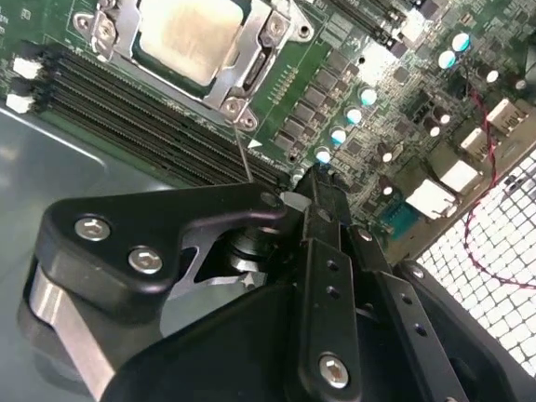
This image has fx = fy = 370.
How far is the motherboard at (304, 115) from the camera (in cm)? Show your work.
True size: about 26.1 cm
Edges: (39, 115), (530, 115)
Size in pixels = 530 - 39 = 491 px
Distance = focal length * true size / size in pixels = 370 * 26.1 / 491 = 19.7 cm
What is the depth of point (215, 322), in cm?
6.9
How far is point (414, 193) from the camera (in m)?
0.196
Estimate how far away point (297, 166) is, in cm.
22.0
